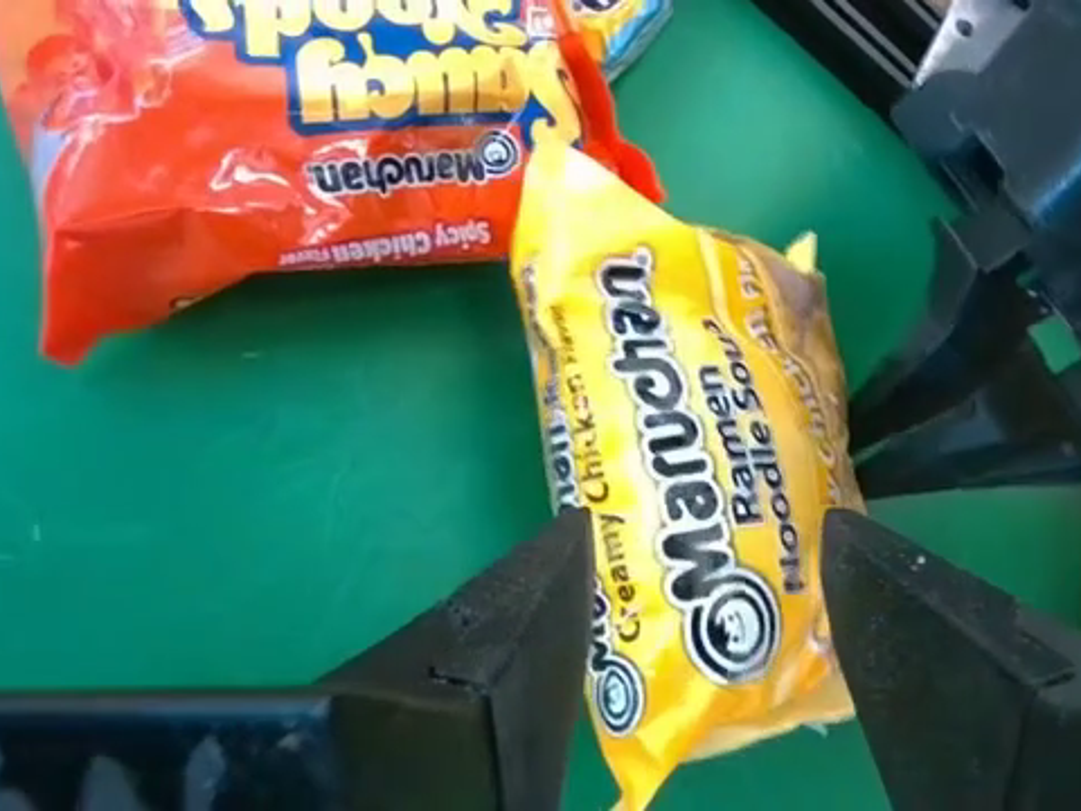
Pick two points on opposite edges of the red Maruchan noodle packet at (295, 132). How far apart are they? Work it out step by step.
Real size ≈ 12.3 cm
Edges: (32, 180), (601, 77)
Size in the image = √((601 - 32)² + (180 - 77)²) = 578 px
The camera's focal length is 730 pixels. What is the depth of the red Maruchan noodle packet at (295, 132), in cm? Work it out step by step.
Distance = focal length · real size / size in the image = 730 · 12.3 / 578 = 15.5 cm
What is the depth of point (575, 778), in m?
0.166
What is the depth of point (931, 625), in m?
0.073
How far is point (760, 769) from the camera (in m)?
0.186
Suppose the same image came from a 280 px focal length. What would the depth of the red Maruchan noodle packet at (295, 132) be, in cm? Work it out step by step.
Distance = focal length · real size / size in the image = 280 · 12.3 / 578 = 6.0 cm
